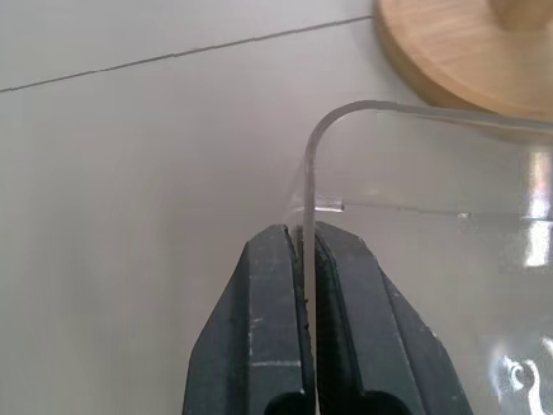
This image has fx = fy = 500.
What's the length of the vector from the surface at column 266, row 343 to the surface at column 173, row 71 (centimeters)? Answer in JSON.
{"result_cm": 18.7}
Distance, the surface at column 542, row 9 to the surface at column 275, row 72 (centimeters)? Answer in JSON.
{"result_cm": 12.9}
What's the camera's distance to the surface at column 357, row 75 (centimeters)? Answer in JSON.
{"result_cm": 23.5}
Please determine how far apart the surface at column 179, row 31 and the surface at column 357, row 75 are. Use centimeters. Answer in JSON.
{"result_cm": 8.7}
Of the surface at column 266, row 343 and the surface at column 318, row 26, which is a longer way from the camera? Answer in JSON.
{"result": "surface at column 318, row 26"}
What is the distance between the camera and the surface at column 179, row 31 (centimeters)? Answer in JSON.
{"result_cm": 23.7}
